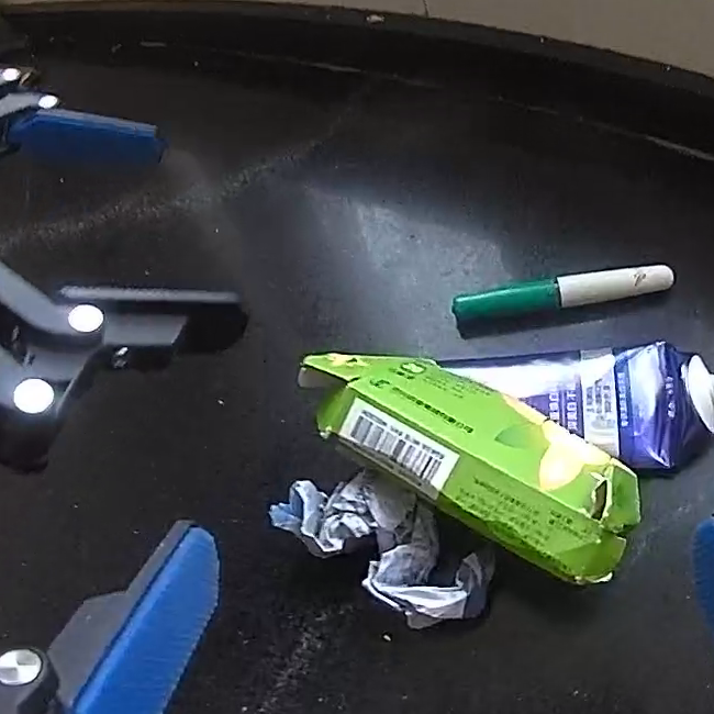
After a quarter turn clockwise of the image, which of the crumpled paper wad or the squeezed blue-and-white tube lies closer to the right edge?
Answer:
the squeezed blue-and-white tube
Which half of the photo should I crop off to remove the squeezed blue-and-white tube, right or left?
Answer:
right
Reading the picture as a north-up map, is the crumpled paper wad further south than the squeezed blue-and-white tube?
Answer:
yes
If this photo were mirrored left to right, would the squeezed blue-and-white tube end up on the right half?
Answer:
no
